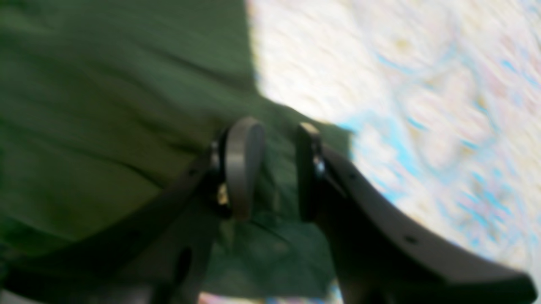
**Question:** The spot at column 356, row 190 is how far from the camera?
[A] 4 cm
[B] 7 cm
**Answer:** [B] 7 cm

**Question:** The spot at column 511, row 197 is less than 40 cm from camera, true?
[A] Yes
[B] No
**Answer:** [A] Yes

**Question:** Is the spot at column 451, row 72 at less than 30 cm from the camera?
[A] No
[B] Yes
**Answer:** [B] Yes

